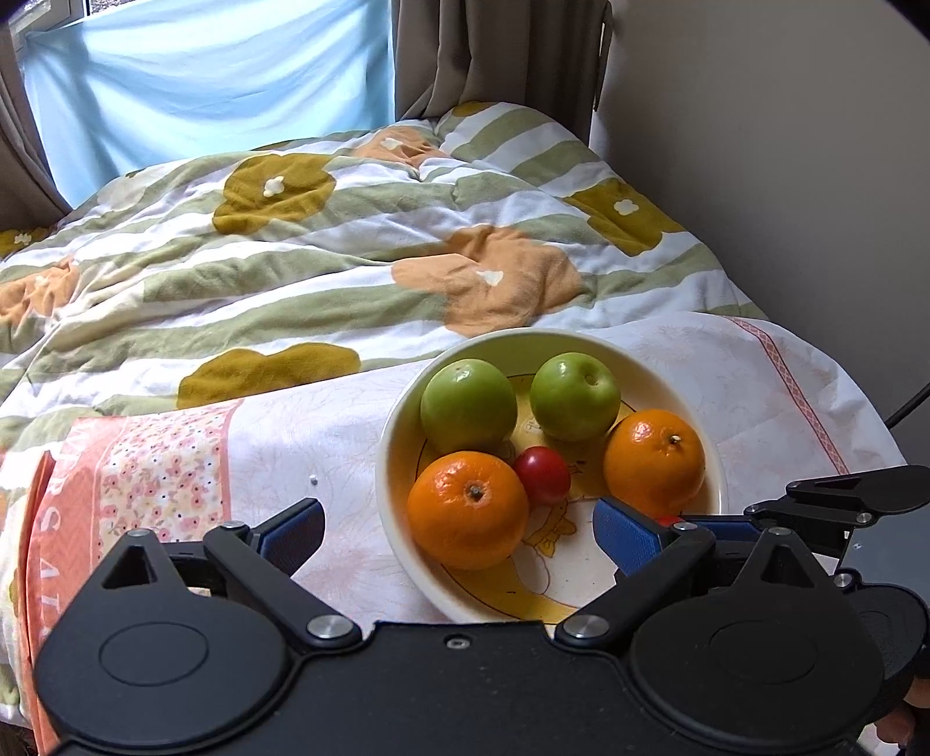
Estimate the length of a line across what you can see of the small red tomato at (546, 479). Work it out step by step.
Actual size ≈ 3.4 cm
Opposite edges: (530, 447), (558, 503)
Size in pixels = √((558 - 530)² + (503 - 447)²) = 63 px
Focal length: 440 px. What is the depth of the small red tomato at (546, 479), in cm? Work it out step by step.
Depth = focal length · actual size / size in pixels = 440 · 3.4 / 63 = 23.7 cm
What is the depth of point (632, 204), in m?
0.762
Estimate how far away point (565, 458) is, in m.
0.258
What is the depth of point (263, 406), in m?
0.289
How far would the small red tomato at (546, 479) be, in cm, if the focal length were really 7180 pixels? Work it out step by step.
Depth = focal length · actual size / size in pixels = 7180 · 3.4 / 63 = 387.5 cm
